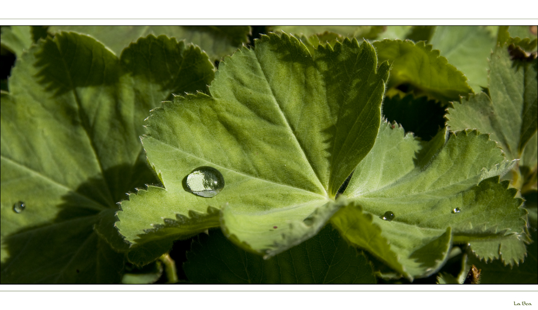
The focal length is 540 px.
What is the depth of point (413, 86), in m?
0.124
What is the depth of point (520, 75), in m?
0.117
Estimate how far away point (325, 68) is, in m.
0.093
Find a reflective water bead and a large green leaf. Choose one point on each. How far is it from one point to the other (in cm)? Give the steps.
Reflective water bead: at (205, 181), depth ~ 9.2 cm
Large green leaf: at (260, 146), depth ~ 9.5 cm
Offset in the image plane ~ 1.1 cm
Depth offset = 9.5 - 9.2 = 0.3 cm
Straight-line distance = sqrt(offset in the image plane**2 + depth offset**2) = sqrt(1.1**2 + 0.3**2) = 1.1 cm
